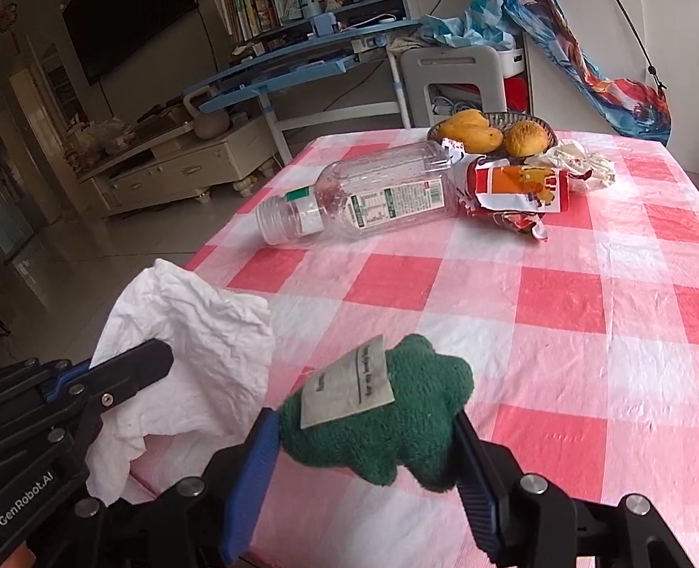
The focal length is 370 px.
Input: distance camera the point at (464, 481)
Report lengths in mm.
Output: 83
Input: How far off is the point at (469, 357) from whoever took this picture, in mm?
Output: 182
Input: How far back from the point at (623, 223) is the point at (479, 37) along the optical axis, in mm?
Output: 621
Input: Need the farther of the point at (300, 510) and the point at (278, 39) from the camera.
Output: point at (278, 39)
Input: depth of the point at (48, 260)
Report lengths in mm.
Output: 2326
